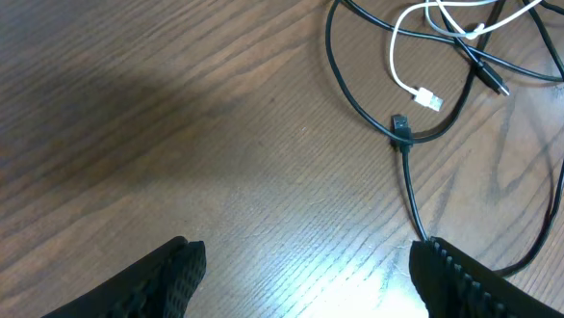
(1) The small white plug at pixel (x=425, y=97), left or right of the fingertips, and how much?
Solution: Right 11.1 centimetres
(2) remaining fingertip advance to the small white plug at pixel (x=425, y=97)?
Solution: 21.6 centimetres
